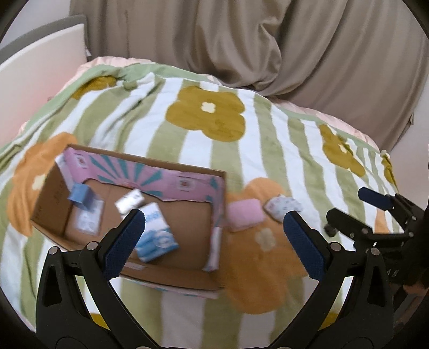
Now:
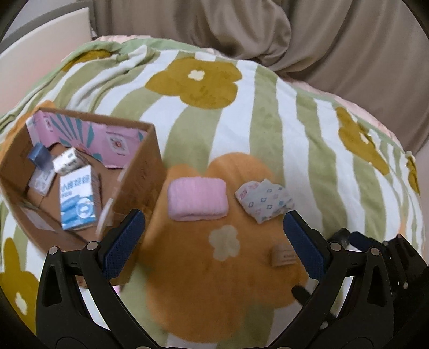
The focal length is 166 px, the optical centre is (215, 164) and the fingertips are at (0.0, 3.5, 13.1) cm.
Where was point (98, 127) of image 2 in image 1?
[169, 172]
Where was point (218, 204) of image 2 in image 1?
[259, 216]
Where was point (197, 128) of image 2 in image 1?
[227, 160]
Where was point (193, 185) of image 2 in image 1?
[242, 206]
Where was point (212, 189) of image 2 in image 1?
[253, 207]
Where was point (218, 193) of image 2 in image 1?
[257, 208]
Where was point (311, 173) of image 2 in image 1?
[307, 184]
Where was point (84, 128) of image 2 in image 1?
[146, 171]
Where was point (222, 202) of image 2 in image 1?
[260, 214]
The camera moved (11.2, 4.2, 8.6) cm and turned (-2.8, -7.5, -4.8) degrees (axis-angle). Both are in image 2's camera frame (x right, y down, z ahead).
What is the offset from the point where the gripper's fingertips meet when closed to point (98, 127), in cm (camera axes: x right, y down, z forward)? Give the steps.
In image 1: (169, 172)
Lens distortion: too large to triangulate
Estimated depth ≈ 16.8 cm
Right of the camera ≈ -14.8 cm
Down from the camera ≈ -4.7 cm
From the fingertips = (right, down, depth) - fingertips = (-14.8, -4.7, 16.8) - (0.0, 3.5, 13.1) = (-14.8, -8.2, 3.7) cm
Would closing now pinch that exact spot? no
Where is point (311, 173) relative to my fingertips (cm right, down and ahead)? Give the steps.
In image 1: (307, 184)
Lens distortion: too large to triangulate
Estimated depth ≈ 28.6 cm
Right of the camera ≈ 18.9 cm
Down from the camera ≈ 1.7 cm
From the fingertips = (right, down, depth) - fingertips = (18.9, 1.7, 28.6) - (0.0, 3.5, 13.1) = (18.9, -1.8, 15.5) cm
Would closing now pinch that exact spot? no
